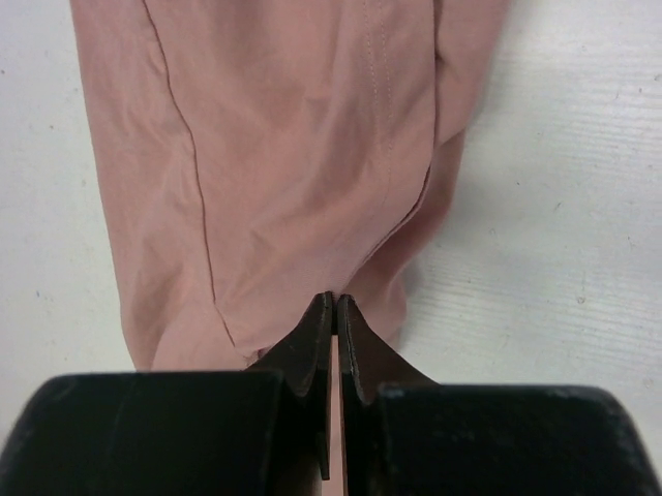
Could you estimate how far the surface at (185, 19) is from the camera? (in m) 0.214m.
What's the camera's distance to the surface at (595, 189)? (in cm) 17.2cm.
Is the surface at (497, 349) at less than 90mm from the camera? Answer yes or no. No.
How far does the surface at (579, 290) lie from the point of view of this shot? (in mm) 185mm.
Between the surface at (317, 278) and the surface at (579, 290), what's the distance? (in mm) 129mm.
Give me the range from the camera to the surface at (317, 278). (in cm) 22.5cm.
